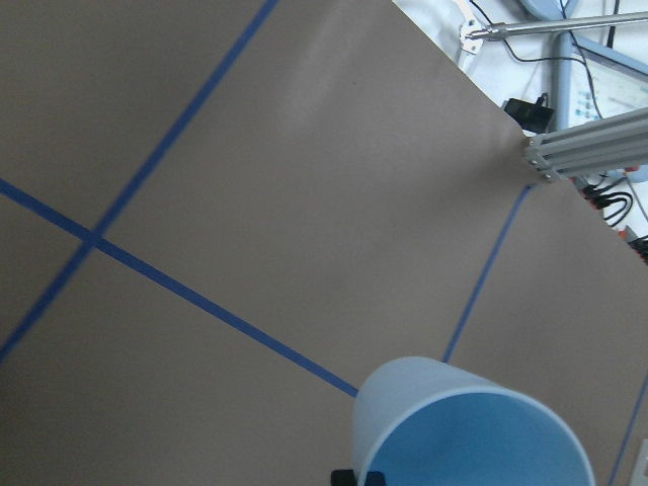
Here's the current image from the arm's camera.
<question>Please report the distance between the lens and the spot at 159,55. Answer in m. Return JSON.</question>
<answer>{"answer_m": 0.436}</answer>
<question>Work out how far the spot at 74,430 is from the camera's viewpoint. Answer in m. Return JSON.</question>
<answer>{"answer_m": 0.393}</answer>
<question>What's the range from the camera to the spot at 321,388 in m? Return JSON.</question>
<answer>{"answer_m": 0.484}</answer>
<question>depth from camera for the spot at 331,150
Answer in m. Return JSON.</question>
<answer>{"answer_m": 0.500}</answer>
